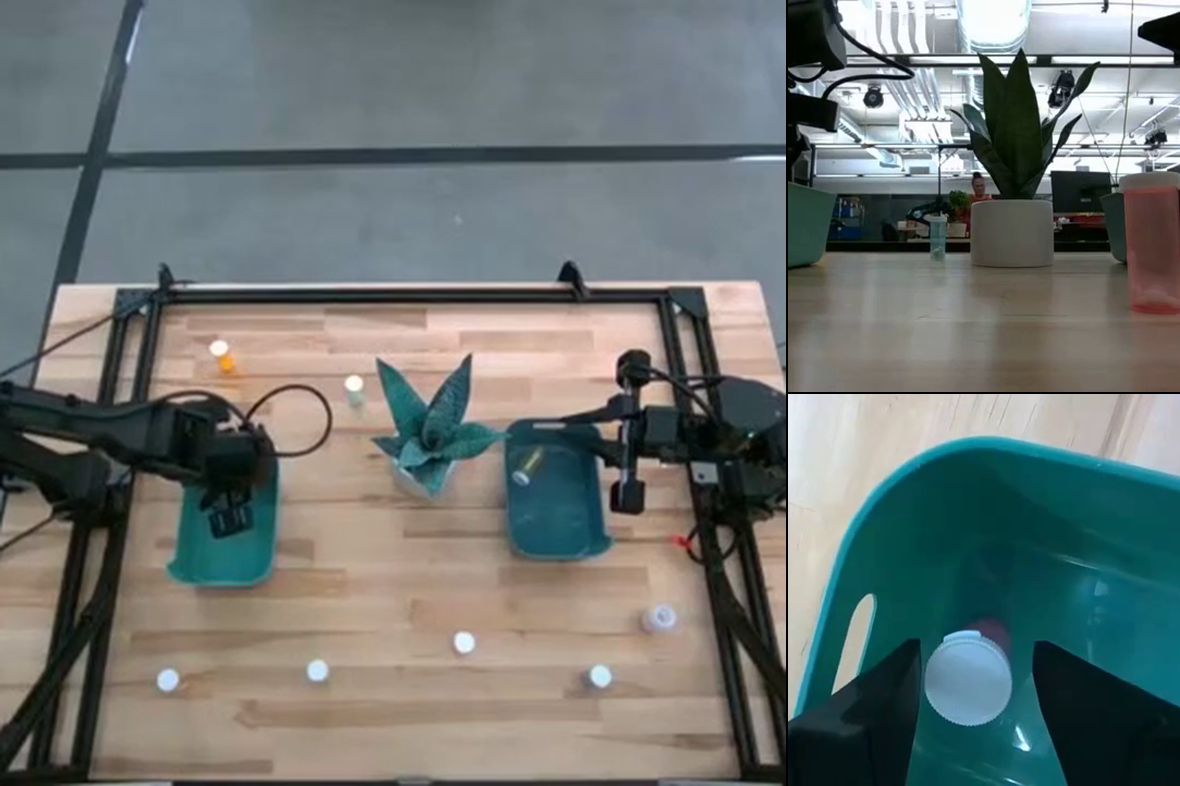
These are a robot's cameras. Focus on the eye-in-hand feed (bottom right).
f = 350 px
(1) In gripper coordinates, how is the white-capped bottle at pixel 966,680 offset from the fingertips? Use a full sentence.
Solution: In the end effector's own frame, reaching the white-capped bottle at pixel 966,680 takes a move of 0.4 cm left, 0.4 cm down and 0.8 cm back.
